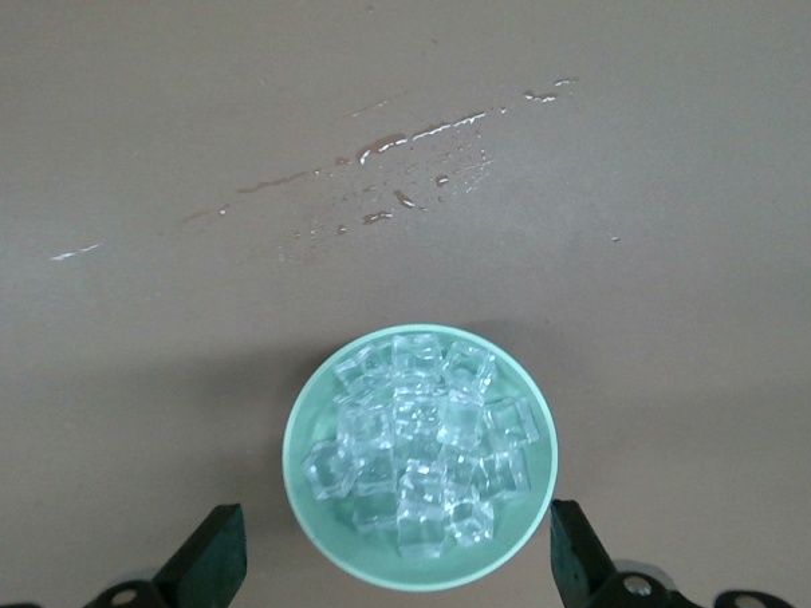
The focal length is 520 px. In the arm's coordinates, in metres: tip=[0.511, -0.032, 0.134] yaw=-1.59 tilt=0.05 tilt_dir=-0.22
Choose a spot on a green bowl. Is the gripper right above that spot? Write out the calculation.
Green bowl: pixel (370, 556)
Spot straight below the gripper: (407, 423)
Offset right in the picture ≈ -0.021 m
Offset up in the picture ≈ -0.070 m
Picture right, in the arm's axes = (cos(yaw), sin(yaw)) = (cos(-1.59), sin(-1.59)) = (-0.019, -1.000)
Picture up, in the arm's axes = (-sin(yaw), cos(yaw)) = (1.000, -0.019)
Move = offset right * picture right + offset up * picture up = -0.021 * (-0.019, -1.000) + (-0.070) * (1.000, -0.019) = (-0.070, 0.022) m
Target = tip + move = (0.511, -0.032) + (-0.070, 0.022) = (0.441, -0.010) m
Distance to move = sqrt((-0.070)^2 + 0.022^2) = 0.073 m
Lined up (within 0.02 m)? 0.073 >= 0.02, so no
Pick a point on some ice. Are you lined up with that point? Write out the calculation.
Ice: pixel (329, 469)
Spot straight below the gripper: (407, 423)
Offset right in the picture ≈ -0.042 m
Offset up in the picture ≈ -0.024 m
Picture right, in the arm's axes = (cos(yaw), sin(yaw)) = (cos(-1.59), sin(-1.59)) = (-0.019, -1.000)
Picture up, in the arm's axes = (-sin(yaw), cos(yaw)) = (1.000, -0.019)
Move = offset right * picture right + offset up * picture up = -0.042 * (-0.019, -1.000) + (-0.024) * (1.000, -0.019) = (-0.023, 0.042) m
Target = tip + move = (0.511, -0.032) + (-0.023, 0.042) = (0.488, 0.010) m
Distance to move = sqrt((-0.023)^2 + 0.042^2) = 0.048 m
Lined up (within 0.02 m)? 0.048 >= 0.02, so no
